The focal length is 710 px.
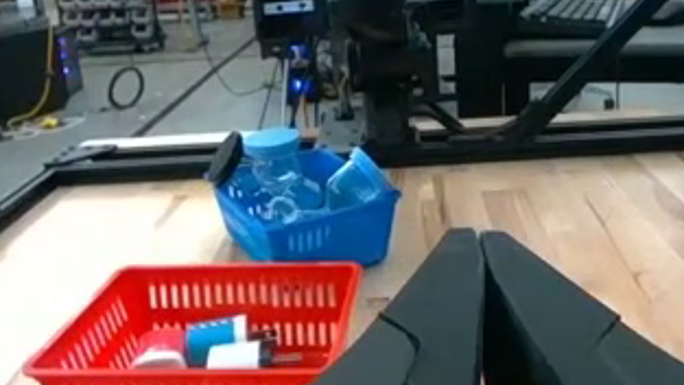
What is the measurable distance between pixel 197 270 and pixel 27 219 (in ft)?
0.975

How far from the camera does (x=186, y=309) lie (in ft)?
1.633

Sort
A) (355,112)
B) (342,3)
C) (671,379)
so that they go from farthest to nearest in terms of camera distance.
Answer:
(355,112)
(342,3)
(671,379)

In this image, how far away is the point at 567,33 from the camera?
1034mm

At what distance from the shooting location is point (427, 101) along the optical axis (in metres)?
0.783

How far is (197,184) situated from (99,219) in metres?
0.107

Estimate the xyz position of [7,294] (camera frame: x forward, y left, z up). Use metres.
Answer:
(0.575, 0.254, -0.076)

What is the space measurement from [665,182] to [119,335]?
504 millimetres

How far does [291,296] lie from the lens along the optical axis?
1.575 feet

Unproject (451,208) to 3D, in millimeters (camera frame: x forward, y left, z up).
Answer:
(651, -102, -14)

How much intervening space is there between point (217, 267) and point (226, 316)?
33mm

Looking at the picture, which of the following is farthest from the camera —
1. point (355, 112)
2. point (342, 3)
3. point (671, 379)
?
point (355, 112)

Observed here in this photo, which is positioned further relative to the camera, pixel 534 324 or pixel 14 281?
pixel 14 281

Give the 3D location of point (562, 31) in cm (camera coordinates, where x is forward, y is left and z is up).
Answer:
(103.6, -33.6, 24.4)

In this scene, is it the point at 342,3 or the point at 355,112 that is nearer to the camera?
the point at 342,3

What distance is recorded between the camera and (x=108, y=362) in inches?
17.98

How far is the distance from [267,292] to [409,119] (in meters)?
0.347

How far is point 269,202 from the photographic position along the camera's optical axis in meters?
0.579

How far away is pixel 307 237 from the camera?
1.786ft

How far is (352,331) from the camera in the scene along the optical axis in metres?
0.480

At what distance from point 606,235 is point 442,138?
0.857 feet

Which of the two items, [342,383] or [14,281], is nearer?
[342,383]

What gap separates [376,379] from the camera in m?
0.063
